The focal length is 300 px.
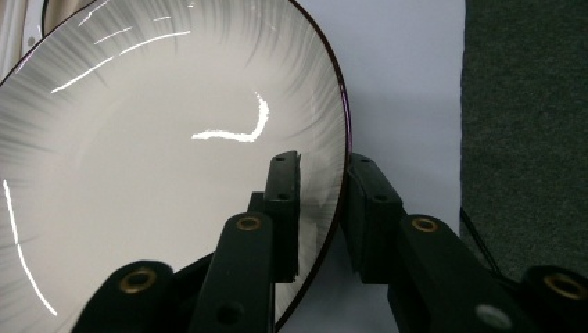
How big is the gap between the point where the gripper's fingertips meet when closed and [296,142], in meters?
0.023

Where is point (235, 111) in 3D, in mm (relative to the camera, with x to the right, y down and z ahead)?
(-29, -27, 150)

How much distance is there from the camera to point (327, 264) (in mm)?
118

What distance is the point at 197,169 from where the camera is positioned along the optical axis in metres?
0.145

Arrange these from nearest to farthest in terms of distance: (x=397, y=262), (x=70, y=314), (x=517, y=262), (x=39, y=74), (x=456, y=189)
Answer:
(x=397, y=262) < (x=456, y=189) < (x=70, y=314) < (x=39, y=74) < (x=517, y=262)

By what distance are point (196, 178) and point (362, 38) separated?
10.5 cm

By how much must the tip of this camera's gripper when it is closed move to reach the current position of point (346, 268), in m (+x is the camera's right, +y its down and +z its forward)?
(0.012, 0.034, 0.007)

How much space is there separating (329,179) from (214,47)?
10.5cm

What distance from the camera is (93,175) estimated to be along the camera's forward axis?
16.4 cm

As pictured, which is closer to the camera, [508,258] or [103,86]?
[103,86]

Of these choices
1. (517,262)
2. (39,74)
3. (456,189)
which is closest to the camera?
(456,189)

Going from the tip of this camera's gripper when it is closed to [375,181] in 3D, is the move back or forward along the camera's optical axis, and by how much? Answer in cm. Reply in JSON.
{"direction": "back", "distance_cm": 2.9}

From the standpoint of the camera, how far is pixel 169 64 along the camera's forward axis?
0.555 feet

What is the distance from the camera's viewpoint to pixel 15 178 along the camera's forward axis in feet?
0.532

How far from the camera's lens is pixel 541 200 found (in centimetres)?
66.6

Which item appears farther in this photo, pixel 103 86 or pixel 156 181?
pixel 103 86

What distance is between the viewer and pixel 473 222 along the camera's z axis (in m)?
0.685

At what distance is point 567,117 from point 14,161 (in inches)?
38.08

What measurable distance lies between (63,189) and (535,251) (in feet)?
2.712

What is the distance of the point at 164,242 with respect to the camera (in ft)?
0.461

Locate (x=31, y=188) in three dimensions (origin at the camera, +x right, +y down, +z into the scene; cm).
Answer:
(-14.4, 1.2, 16.4)

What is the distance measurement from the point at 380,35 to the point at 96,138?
16.3cm

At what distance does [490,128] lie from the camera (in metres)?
0.732

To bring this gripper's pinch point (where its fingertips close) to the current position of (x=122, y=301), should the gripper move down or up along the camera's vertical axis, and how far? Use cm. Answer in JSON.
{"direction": "down", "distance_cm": 1.7}

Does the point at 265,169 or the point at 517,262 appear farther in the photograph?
the point at 517,262

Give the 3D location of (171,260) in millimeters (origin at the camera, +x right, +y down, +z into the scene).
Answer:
(-53, 41, 131)

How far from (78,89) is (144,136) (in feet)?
0.164
